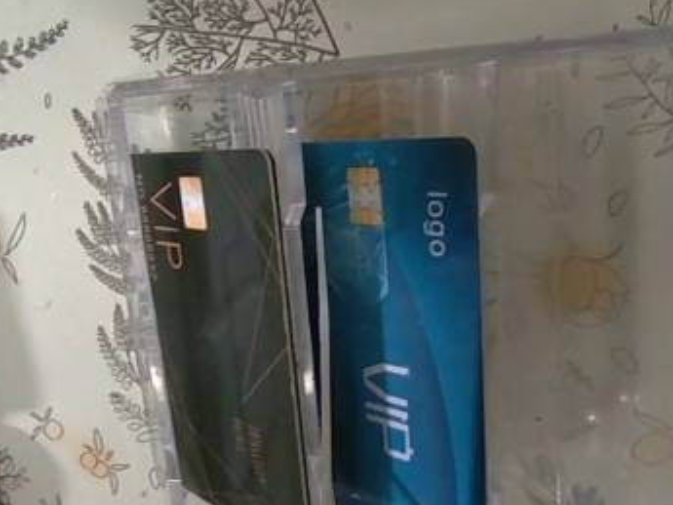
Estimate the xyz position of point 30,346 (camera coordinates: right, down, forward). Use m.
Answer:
(-0.081, 0.025, 0.198)

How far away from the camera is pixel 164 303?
6.81 inches

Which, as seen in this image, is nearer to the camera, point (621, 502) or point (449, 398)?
point (449, 398)

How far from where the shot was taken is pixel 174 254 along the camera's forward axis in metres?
0.167

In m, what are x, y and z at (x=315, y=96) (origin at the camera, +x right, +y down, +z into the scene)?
(-0.005, -0.036, 0.181)

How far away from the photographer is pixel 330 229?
0.153 m

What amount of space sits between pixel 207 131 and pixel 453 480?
0.313ft

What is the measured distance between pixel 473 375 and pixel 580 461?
0.257ft

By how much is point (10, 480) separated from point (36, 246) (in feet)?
0.224

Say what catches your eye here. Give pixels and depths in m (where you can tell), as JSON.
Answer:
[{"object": "clear box", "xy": [588, 314]}, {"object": "credit cards", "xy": [402, 355], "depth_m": 0.147}]

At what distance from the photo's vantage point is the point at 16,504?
0.207m

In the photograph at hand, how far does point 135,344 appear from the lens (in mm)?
197

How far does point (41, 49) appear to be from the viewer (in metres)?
0.184

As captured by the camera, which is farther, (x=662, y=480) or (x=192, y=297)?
(x=662, y=480)

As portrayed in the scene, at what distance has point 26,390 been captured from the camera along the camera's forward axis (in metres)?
0.201

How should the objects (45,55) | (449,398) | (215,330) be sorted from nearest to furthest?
1. (449,398)
2. (215,330)
3. (45,55)

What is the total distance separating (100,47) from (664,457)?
17.4 cm

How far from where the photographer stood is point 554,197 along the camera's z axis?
184mm
